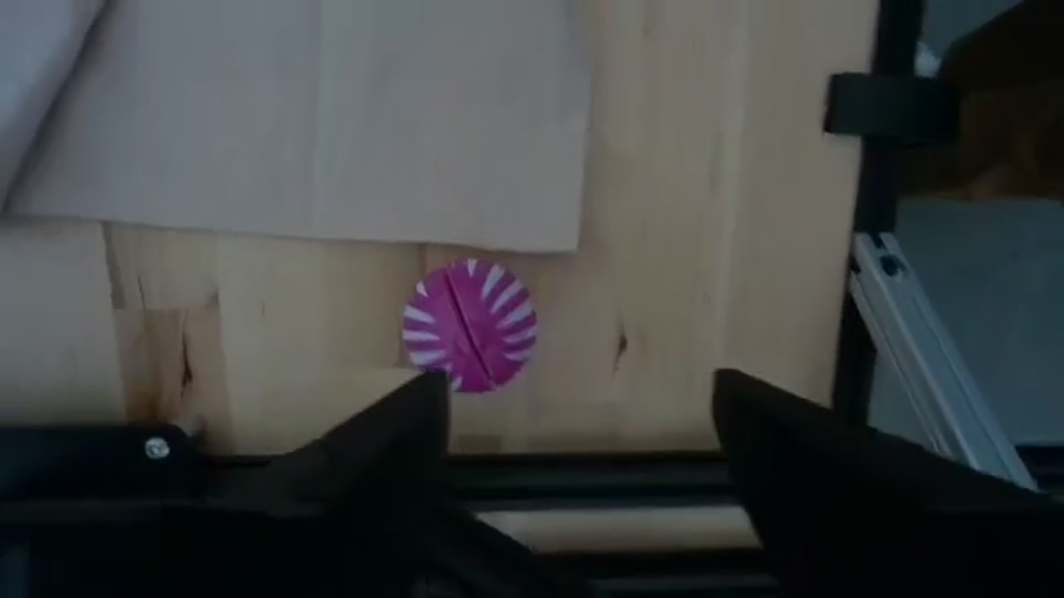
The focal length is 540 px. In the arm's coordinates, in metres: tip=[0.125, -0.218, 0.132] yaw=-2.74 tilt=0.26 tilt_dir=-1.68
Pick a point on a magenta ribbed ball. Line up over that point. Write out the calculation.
Magenta ribbed ball: pixel (469, 324)
Where the gripper would land: (528, 320)
Offset right in the image: about -0.023 m
Offset up in the image: about -0.001 m
Image right, in the arm's axes = (cos(yaw), sin(yaw)) = (cos(-2.74), sin(-2.74)) = (-0.920, -0.391)
Image up, in the arm's axes = (-sin(yaw), cos(yaw)) = (0.391, -0.920)
Move = offset right * image right + offset up * image up = -0.023 * (-0.920, -0.391) + (-0.001) * (0.391, -0.920) = (0.021, 0.010) m
Goal = tip + move = (0.125, -0.218) + (0.021, 0.010) = (0.146, -0.208) m
Distance to move = sqrt(0.021^2 + 0.010^2) = 0.023 m
Lined up already (within 0.02 m)? 0.023 >= 0.02, so no
